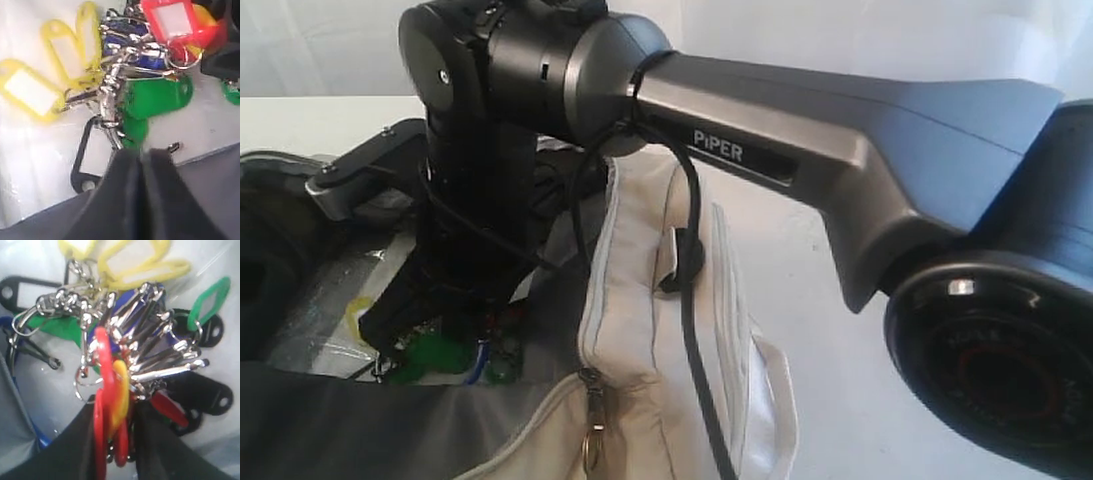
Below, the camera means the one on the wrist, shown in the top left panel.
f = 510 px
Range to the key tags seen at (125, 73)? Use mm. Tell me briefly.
From the lens, the key tags seen at (125, 73) is about 283 mm away.
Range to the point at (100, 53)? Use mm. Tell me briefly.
From the lens, the point at (100, 53) is about 289 mm away.
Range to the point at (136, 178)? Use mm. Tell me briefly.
From the lens, the point at (136, 178) is about 102 mm away.
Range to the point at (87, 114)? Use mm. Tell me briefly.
From the lens, the point at (87, 114) is about 295 mm away.
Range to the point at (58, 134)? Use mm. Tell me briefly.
From the lens, the point at (58, 134) is about 288 mm away.
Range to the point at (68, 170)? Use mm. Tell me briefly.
From the lens, the point at (68, 170) is about 282 mm away.
